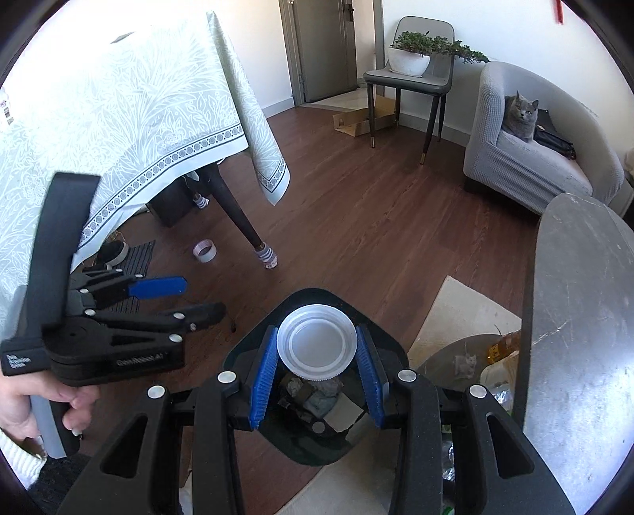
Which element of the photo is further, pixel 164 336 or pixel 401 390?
pixel 164 336

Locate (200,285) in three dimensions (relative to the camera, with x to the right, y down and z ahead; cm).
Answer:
(-39.7, 6.3, 76.6)

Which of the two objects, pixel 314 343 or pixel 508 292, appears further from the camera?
pixel 508 292

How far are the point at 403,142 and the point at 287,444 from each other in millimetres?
1485

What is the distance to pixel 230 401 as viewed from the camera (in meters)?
0.07

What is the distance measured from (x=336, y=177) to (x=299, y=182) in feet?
0.55

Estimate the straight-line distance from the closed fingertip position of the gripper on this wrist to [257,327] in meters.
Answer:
0.25

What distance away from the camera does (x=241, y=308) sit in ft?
2.30

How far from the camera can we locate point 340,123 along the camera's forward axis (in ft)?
4.50

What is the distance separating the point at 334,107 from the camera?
5.618 feet

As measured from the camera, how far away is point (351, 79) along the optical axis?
200.7cm

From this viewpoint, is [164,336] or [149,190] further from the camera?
[149,190]

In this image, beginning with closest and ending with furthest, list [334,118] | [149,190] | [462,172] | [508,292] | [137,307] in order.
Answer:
[149,190], [508,292], [137,307], [462,172], [334,118]

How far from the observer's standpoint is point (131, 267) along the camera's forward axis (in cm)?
86.0

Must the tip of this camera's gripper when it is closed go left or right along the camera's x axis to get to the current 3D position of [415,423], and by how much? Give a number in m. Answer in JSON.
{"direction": "right", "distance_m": 0.027}

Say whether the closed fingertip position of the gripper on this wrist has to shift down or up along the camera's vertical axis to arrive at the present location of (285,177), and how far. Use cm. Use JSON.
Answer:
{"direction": "up", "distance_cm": 22.0}

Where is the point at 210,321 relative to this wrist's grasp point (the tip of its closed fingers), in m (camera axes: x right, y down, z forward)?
(-0.079, 0.004, 0.035)

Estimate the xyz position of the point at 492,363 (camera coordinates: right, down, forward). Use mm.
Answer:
(362, 199, 374)

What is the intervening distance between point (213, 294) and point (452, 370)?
0.71 metres

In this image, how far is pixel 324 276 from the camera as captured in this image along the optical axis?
0.74m

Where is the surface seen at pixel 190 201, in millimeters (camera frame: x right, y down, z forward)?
(-591, -306, 1001)

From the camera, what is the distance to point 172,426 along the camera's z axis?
57 mm

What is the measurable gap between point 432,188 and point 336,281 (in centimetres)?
64.4

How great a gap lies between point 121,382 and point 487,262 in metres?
1.35

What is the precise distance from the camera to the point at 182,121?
29.3 centimetres

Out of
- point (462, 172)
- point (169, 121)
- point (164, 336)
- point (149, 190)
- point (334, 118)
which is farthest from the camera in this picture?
point (334, 118)

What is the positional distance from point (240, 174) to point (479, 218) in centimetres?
115.9
